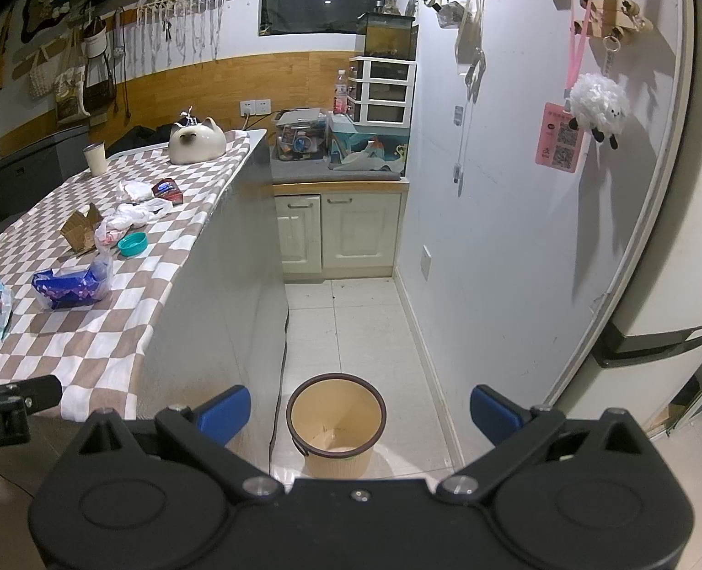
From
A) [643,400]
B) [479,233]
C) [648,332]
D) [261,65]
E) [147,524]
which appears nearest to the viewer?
[147,524]

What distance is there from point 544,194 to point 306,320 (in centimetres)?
109.1

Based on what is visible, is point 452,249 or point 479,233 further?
point 452,249

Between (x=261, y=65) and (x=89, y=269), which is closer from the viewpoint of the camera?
(x=89, y=269)

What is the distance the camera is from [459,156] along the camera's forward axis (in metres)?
0.863

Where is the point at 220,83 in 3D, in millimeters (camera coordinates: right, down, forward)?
(-704, -1089, 1498)

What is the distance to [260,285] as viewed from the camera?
3.070 feet

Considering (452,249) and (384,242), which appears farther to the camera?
(384,242)

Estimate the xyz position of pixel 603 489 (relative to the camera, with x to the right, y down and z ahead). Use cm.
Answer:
(4.7, 3.8, 4.2)

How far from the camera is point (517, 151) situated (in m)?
0.578

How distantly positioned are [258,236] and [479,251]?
0.605 m

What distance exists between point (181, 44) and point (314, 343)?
1.722m

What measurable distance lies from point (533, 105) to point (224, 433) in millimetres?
668

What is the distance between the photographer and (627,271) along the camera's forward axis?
0.344m

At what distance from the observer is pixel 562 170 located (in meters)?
0.421

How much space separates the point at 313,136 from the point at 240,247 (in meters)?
0.918

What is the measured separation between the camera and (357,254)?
1576mm

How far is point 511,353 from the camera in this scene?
25.30 inches

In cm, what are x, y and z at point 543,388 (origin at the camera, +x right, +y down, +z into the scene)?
(34.7, 18.4, 52.2)

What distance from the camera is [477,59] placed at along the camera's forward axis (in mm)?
649

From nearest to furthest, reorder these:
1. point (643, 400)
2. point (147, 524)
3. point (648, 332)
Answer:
point (147, 524) → point (648, 332) → point (643, 400)

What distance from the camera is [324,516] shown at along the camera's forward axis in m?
0.046

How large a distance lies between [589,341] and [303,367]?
0.986 metres
